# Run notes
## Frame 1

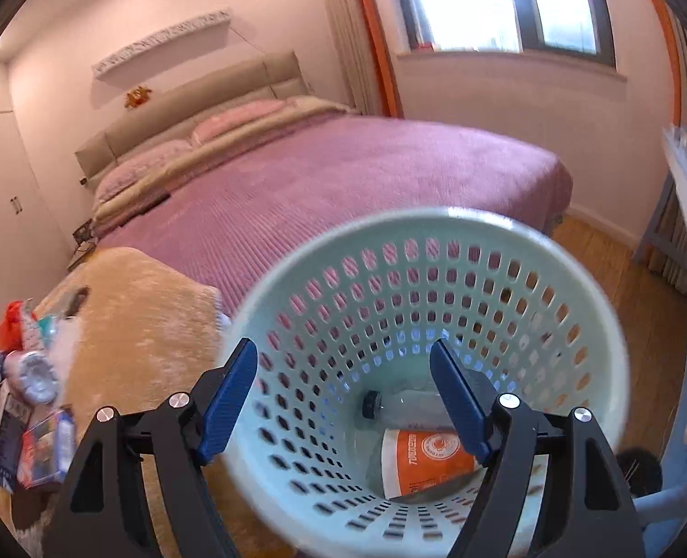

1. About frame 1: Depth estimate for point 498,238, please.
21.2 centimeters
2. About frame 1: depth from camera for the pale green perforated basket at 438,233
23.9 centimeters
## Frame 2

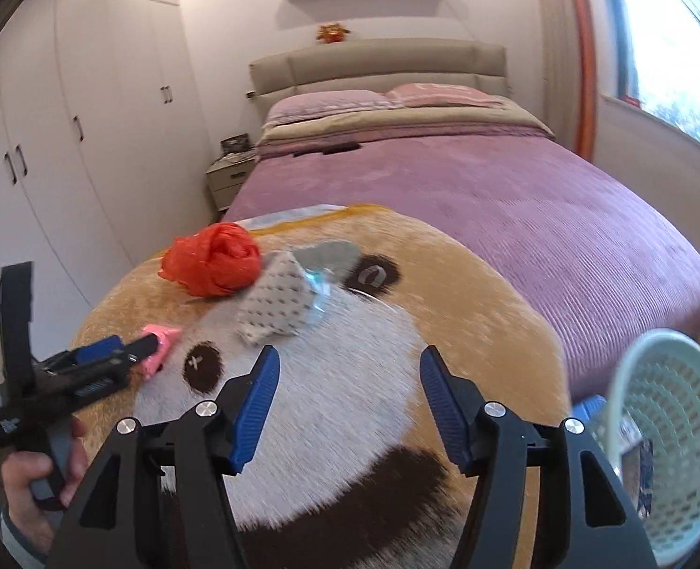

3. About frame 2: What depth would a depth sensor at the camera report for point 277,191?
98.4 centimeters
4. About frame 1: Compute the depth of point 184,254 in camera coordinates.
65.6 centimeters
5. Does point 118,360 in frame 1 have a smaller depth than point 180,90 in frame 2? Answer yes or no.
yes
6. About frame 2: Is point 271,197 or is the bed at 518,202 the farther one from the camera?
point 271,197
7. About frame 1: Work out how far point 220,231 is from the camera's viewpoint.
69.2 centimeters
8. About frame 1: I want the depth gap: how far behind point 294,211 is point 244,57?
97.2 centimeters
